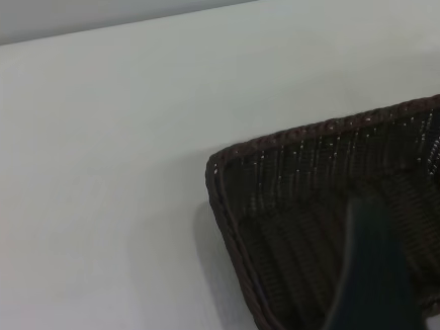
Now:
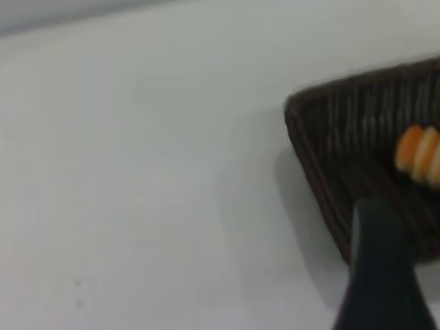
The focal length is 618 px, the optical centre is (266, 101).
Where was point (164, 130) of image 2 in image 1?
[73, 178]
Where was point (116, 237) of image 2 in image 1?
[15, 307]
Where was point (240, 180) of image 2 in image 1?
[156, 238]
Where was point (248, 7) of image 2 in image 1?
[170, 37]
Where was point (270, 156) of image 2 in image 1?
[190, 209]
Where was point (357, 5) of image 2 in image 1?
[285, 40]
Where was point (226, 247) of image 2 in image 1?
[138, 317]
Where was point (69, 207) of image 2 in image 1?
out of view
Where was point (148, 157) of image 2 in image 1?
[53, 210]
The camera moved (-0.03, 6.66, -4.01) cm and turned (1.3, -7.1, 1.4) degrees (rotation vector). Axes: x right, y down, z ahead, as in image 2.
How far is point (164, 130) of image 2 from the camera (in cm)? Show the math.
Same point in image 1: (73, 178)
Lens distortion: small
Corrected for the turn = (73, 178) rotated by (-1.3, 7.1, -1.4) degrees = (156, 193)
Shift in y = 193 - 130 = 63 px
Pixels from centre = 193 - 101 = 92 px
Depth = (focal length · move down - pixels from centre · move ahead) / shift = (618 · 6.66 - 92 · (-4.01)) / 63 = (4115.88 - (-368.92)) / 63 = 4484.8 / 63 = 71.2 cm
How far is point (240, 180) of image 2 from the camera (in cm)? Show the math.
Same point in image 1: (156, 238)
Lens distortion: small
Corrected for the turn = (156, 238) rotated by (-1.3, 7.1, -1.4) degrees = (237, 252)
Shift in y = 252 - 180 = 72 px
Pixels from centre = 252 - 101 = 151 px
Depth = (focal length · move down - pixels from centre · move ahead) / shift = (618 · 6.66 - 151 · (-4.01)) / 72 = (4115.88 - (-605.51)) / 72 = 4721.39 / 72 = 65.6 cm
